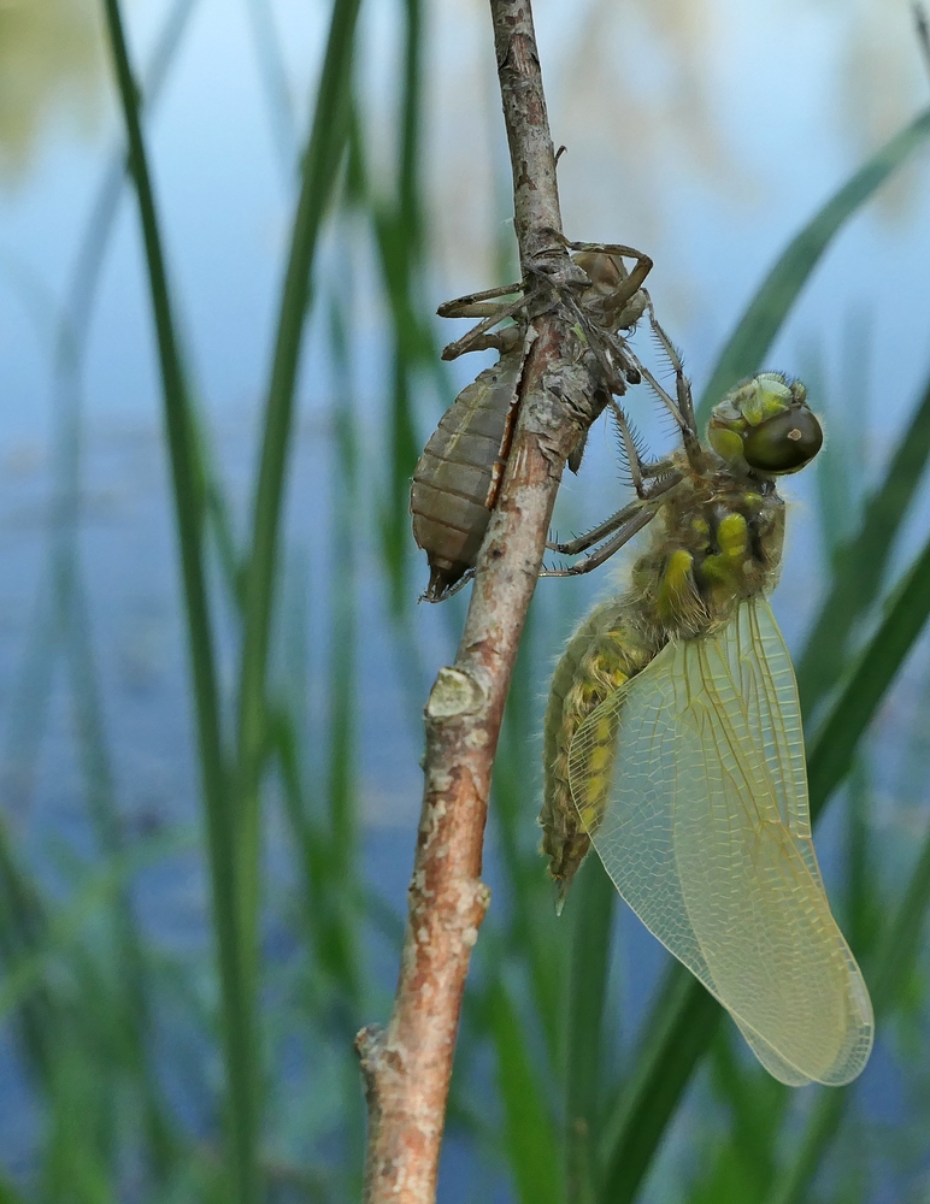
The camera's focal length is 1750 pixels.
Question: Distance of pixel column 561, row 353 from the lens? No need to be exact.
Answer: around 0.09 meters

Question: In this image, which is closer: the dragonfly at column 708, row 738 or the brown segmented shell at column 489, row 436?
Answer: the brown segmented shell

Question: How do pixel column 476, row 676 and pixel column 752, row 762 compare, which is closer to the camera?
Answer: pixel column 476, row 676

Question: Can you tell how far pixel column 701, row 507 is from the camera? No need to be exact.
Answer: around 0.12 meters

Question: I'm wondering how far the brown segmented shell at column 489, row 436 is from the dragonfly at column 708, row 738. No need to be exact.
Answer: around 0.03 meters

